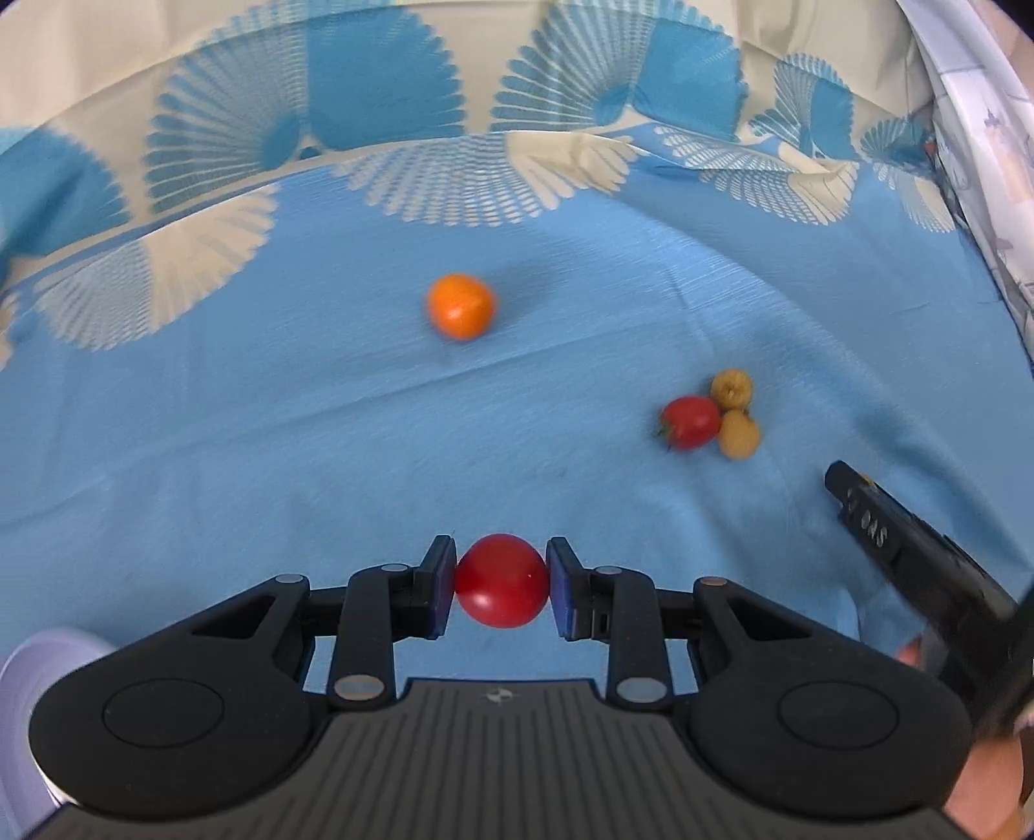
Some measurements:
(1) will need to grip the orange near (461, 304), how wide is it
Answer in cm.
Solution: 3.9 centimeters
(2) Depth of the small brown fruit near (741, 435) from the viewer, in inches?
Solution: 9.3 inches
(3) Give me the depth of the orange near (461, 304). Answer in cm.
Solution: 25.2 centimeters
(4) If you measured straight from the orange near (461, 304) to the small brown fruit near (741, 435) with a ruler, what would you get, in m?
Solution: 0.167 meters
